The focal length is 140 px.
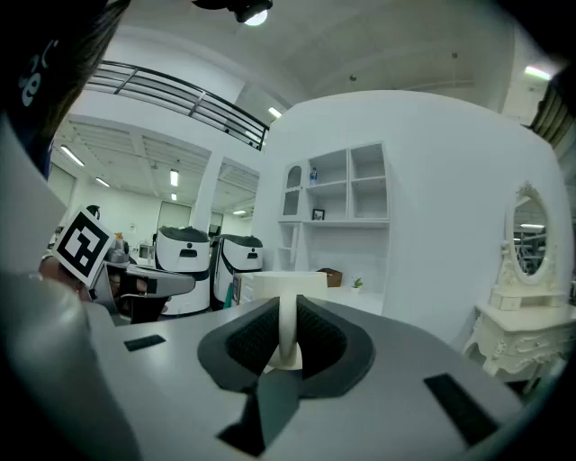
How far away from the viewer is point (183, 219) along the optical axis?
16.847 ft

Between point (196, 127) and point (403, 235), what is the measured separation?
2.943m

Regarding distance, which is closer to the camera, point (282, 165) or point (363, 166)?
point (363, 166)

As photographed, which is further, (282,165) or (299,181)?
(282,165)

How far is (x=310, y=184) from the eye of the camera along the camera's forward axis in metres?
1.259

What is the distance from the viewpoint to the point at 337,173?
1.250m

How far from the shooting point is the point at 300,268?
1197 millimetres

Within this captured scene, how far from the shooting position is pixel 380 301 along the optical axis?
712 mm

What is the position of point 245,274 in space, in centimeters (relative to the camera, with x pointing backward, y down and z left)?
(-104.3, 36.0, 35.2)

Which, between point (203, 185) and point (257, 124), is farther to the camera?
point (257, 124)

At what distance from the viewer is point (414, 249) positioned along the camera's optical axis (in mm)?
781

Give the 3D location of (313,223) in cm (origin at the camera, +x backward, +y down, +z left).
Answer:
(-119.6, -5.3, -22.2)

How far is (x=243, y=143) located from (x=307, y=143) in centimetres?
126.6

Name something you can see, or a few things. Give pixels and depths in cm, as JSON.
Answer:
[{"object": "handle", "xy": [288, 326], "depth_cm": 9.3}]

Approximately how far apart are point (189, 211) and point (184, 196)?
1036 millimetres

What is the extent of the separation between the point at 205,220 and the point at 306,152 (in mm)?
1747

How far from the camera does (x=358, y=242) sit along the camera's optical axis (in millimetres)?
1105

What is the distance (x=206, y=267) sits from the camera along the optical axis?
1268 mm
